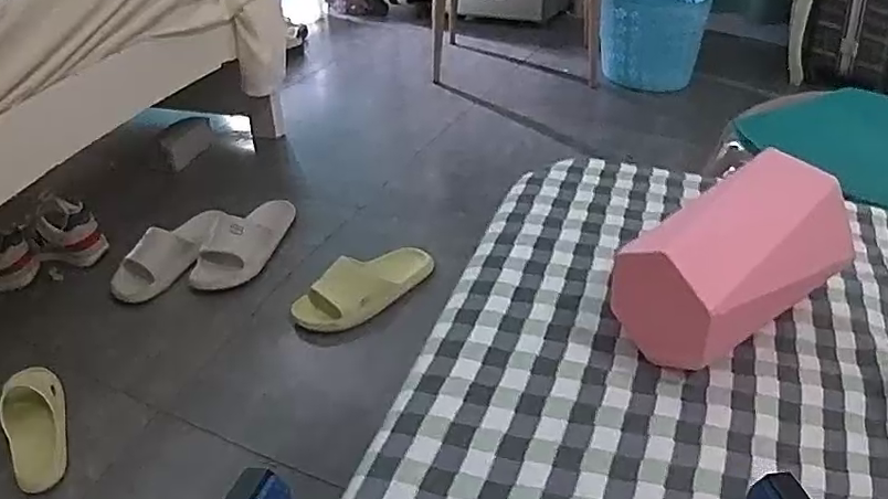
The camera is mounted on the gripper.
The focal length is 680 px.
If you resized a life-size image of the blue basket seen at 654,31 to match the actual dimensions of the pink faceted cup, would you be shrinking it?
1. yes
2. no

1.

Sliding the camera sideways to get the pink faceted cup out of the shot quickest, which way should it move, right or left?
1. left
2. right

1.

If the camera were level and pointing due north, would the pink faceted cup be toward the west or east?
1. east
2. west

1.

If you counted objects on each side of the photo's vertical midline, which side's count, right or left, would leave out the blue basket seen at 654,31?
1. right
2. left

2.

